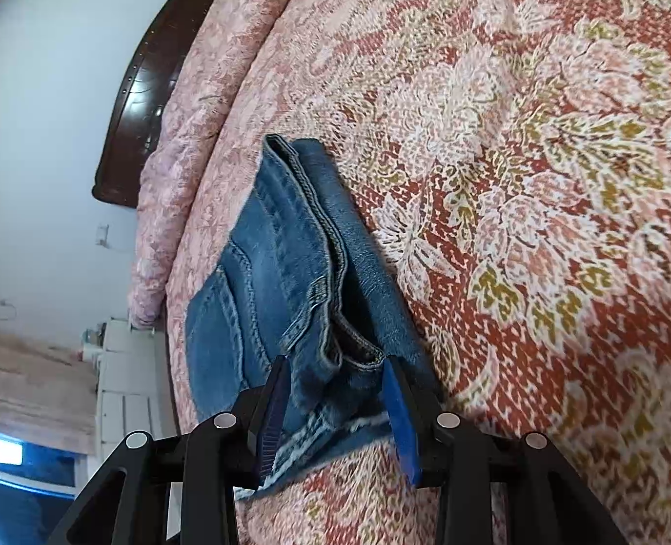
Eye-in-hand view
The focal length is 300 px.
From where the picture was taken, the surface at x=448, y=367 is about 11 centimeters away.
Behind the surface at x=306, y=206, at a greater camera distance, sits the surface at x=125, y=309, by 173 centimeters.
Measured from the camera, the surface at x=314, y=211 is 17 centimeters away.
The distance from the camera to the surface at x=508, y=103 comes out to 10 centimeters.
